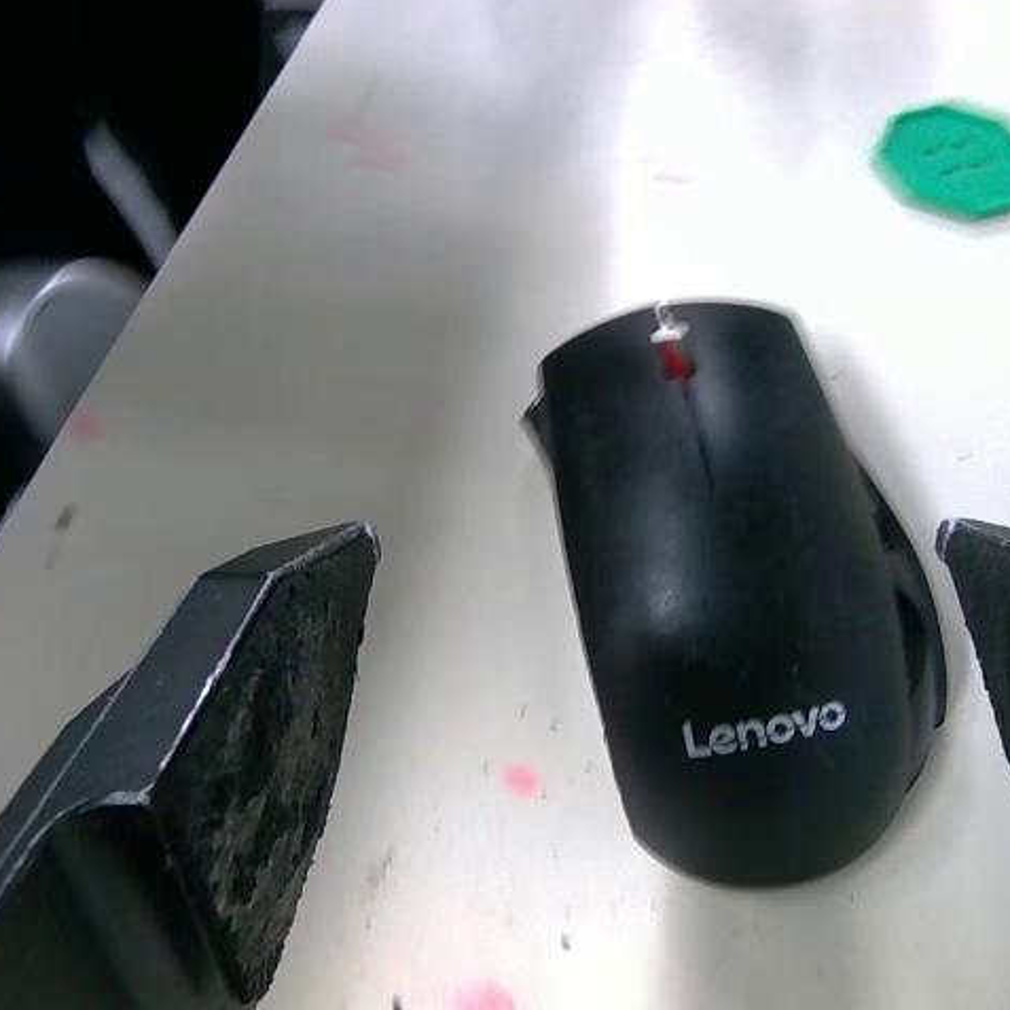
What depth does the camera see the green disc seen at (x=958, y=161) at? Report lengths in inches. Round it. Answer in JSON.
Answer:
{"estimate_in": 10}
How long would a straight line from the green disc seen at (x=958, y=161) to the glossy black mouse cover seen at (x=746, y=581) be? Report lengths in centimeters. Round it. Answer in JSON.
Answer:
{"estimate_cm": 18}
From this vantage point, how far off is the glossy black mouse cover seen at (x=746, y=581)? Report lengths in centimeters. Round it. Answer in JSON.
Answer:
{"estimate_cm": 14}
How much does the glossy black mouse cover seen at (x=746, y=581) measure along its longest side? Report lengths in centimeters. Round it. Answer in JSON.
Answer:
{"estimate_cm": 12}
